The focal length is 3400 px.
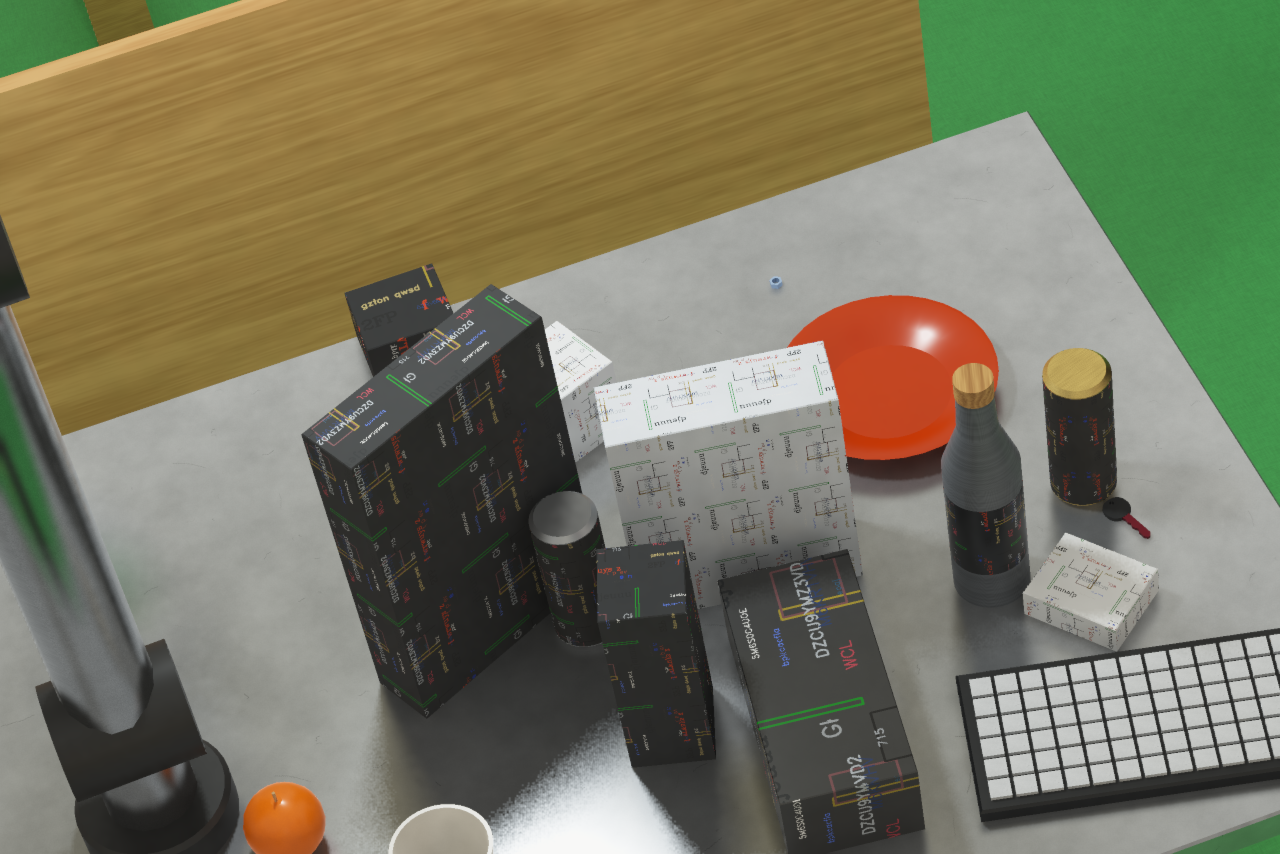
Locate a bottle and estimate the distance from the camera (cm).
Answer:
[984, 497], 253.5 cm

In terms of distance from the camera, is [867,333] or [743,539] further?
[867,333]

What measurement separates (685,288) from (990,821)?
620 mm

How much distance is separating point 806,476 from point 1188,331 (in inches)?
62.74

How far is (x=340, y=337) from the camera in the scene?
336.0cm

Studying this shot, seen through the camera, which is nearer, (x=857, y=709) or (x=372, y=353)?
(x=857, y=709)

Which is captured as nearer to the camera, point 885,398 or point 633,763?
point 633,763

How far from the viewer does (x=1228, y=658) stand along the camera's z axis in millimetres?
2547

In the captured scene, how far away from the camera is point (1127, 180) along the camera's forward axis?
425.5cm

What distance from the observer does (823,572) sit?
258.4cm

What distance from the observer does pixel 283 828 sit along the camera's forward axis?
252.1 centimetres

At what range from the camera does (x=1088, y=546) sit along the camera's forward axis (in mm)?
2624

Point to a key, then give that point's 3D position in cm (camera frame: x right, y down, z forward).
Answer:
[1123, 513], at (38.0, 6.8, 267.2)

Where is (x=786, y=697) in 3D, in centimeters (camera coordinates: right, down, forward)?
(10.8, 20.0, 250.9)

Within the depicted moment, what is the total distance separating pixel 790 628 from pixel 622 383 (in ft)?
0.733

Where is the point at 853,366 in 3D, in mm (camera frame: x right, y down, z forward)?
(177, -50, 2817)

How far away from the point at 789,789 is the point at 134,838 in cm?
50.0

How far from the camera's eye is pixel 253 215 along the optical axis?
321.5 cm

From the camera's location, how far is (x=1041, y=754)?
251.2 cm
